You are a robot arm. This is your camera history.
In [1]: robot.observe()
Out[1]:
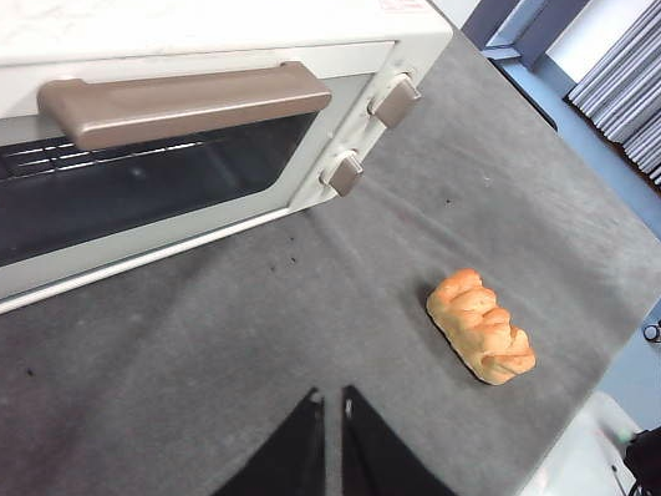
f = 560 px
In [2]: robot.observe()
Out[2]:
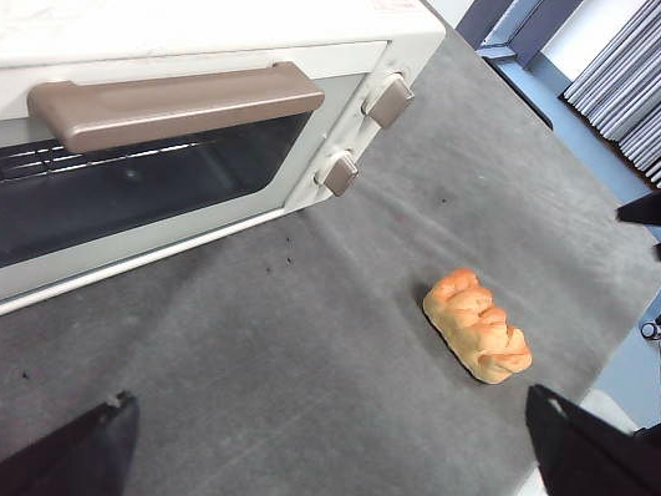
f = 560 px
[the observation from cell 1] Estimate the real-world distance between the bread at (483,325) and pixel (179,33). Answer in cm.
Roughly 34.8 centimetres.
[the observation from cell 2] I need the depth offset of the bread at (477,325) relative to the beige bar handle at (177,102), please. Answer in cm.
The bread at (477,325) is farther by 25.3 centimetres.
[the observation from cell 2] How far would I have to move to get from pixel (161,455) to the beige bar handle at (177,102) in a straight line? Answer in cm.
Close to 21.3 centimetres.
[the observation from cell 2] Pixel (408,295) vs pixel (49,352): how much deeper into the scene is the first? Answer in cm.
It's 18.9 centimetres farther away.
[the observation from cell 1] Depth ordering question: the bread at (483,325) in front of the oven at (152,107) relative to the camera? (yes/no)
No.
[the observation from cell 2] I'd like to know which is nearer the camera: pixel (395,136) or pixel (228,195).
Looks like pixel (228,195).
